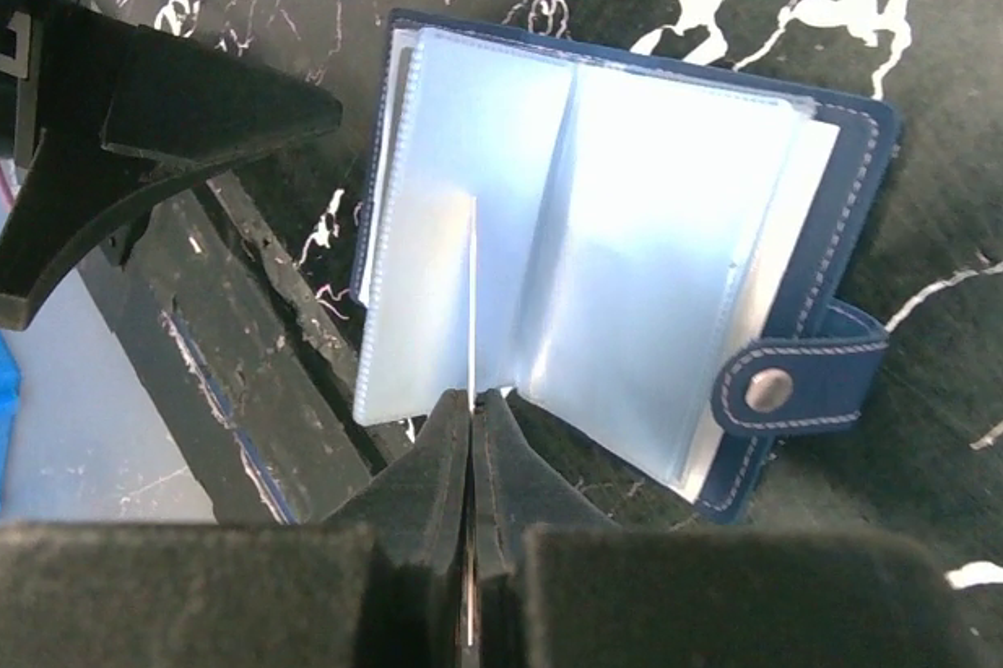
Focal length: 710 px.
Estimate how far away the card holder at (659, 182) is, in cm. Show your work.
Real size: about 10.0 cm
Edges: (588, 434), (662, 61)
Apparent size = sqrt((662 - 588)^2 + (434 - 61)^2) = 380 px
Depth = focal length * real size / apparent size = 710 * 10.0 / 380 = 18.7 cm
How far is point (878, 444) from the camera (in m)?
0.163
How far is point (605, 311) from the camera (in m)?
0.190
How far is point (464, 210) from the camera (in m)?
0.184
